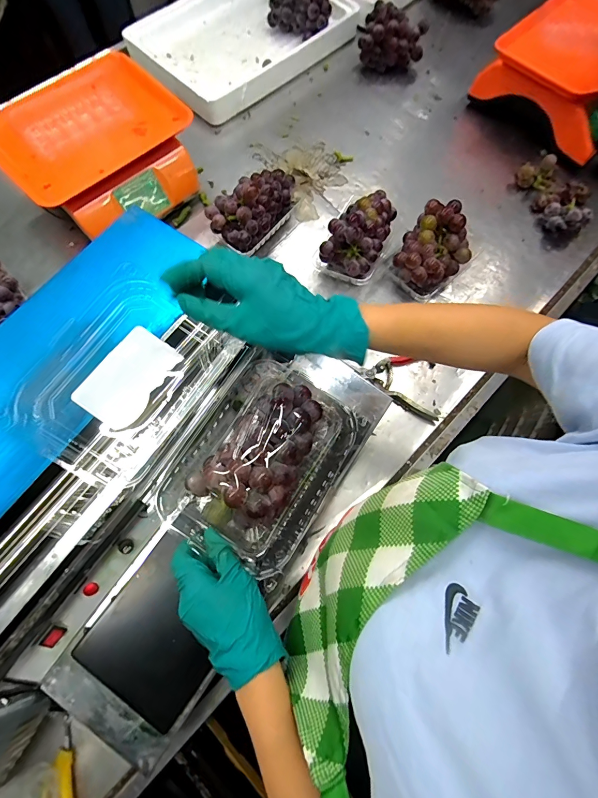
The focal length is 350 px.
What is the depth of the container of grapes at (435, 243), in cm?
60.1
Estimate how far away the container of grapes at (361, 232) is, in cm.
61.9
